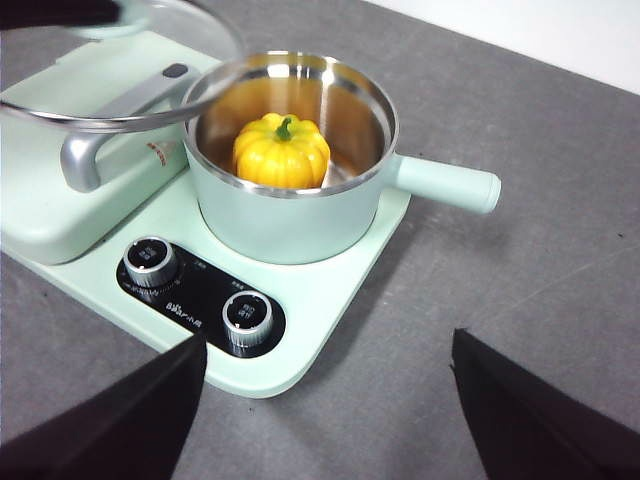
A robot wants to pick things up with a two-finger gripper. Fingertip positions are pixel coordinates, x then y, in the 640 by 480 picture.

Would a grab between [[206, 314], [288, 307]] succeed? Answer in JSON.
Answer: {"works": true}

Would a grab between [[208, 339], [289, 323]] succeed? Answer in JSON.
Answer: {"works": true}

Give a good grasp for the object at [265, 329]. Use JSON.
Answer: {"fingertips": [[208, 327], [287, 318]]}

